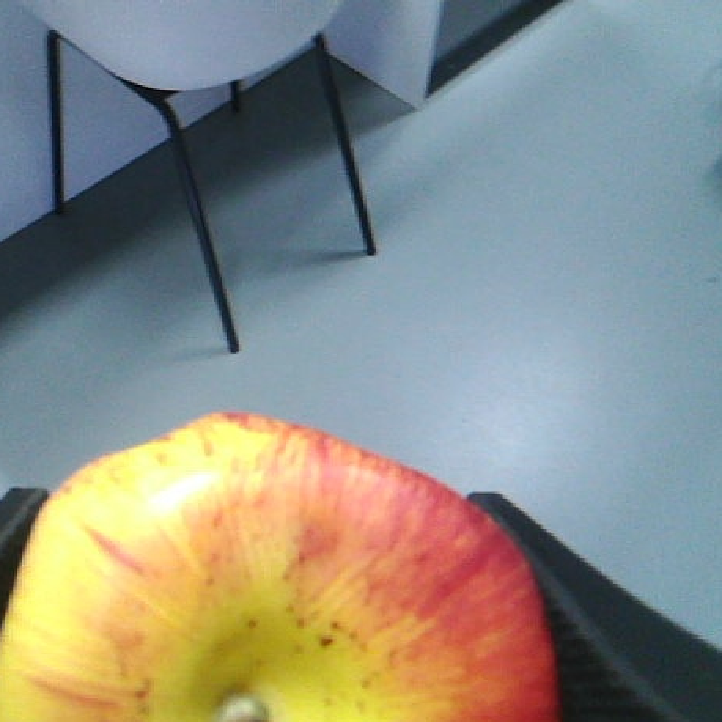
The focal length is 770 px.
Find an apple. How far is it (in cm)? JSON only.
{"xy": [277, 582], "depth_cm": 9.0}
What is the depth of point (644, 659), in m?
0.079
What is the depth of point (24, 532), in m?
0.103
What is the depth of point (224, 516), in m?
0.092
